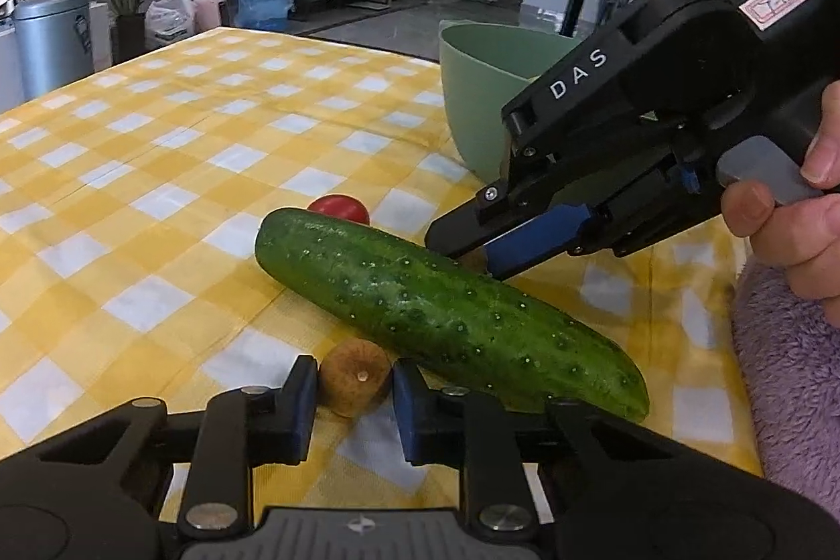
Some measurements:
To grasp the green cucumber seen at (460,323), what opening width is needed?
3.5 centimetres
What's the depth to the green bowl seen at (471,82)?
23.8 centimetres
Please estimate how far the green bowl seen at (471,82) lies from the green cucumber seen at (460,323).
14.0 centimetres
